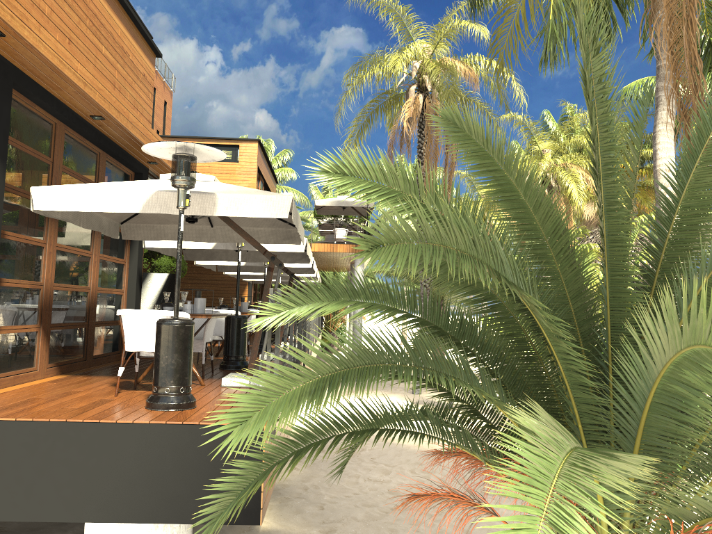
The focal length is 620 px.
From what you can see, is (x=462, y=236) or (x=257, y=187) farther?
(x=257, y=187)

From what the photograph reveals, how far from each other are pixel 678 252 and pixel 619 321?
0.60m

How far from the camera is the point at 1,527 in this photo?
688 cm

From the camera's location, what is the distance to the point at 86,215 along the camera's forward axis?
691 cm

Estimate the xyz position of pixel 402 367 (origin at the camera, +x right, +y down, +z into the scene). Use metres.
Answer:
(0.26, 0.63, 3.48)

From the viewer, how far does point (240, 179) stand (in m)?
23.0

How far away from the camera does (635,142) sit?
4786mm

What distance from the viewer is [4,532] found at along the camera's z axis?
6719mm

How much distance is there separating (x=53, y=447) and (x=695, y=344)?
13.5 feet

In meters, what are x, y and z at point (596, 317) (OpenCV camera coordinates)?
(1.66, 0.43, 4.24)

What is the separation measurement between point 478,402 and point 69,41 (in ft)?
18.7

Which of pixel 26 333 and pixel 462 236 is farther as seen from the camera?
pixel 26 333

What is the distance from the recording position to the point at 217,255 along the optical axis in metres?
11.4

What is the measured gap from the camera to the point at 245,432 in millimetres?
3032

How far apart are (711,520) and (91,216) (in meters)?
6.47

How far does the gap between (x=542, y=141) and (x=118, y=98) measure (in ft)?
55.8

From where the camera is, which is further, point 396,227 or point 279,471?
point 279,471

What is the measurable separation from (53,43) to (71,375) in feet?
11.9

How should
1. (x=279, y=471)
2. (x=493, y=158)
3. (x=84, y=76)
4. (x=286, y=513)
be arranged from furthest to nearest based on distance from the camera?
(x=286, y=513) > (x=84, y=76) > (x=493, y=158) > (x=279, y=471)

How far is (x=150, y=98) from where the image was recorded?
9705 millimetres

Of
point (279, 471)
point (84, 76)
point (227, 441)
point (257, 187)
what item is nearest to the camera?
point (227, 441)

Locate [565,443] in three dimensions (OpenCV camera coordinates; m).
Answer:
(0.95, 0.86, 2.81)

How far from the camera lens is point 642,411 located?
3.39m
